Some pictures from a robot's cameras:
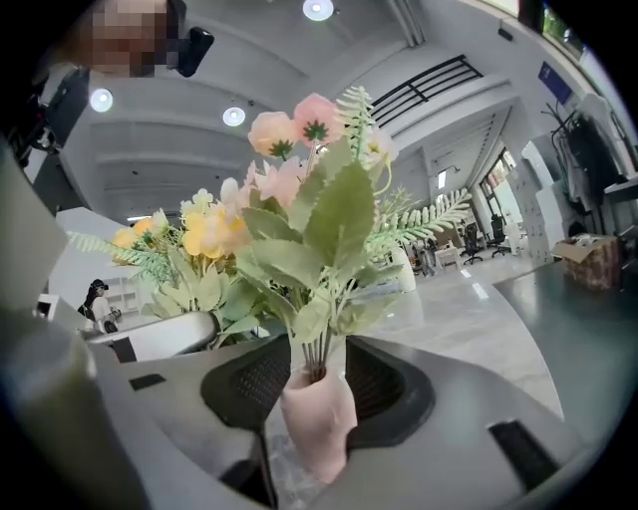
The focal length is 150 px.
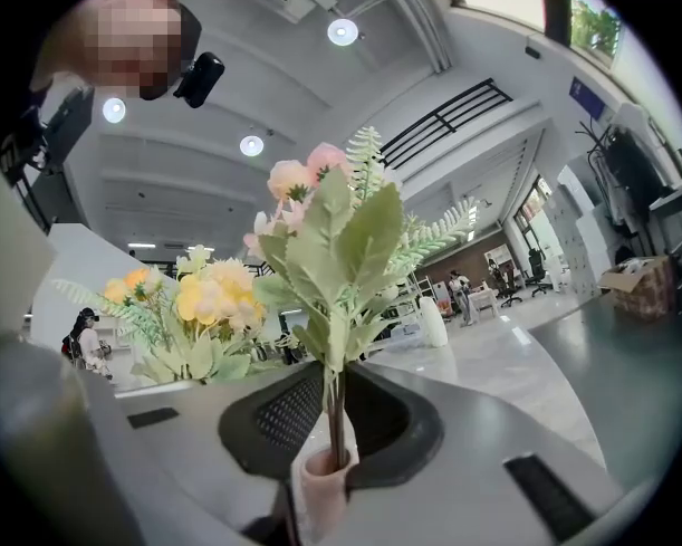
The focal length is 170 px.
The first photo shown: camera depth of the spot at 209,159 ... 13 ft
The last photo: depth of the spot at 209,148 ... 10 ft
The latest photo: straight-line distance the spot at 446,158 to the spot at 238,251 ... 26 ft
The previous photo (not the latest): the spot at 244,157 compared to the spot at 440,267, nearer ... The spot at 440,267
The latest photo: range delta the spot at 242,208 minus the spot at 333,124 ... 6 ft
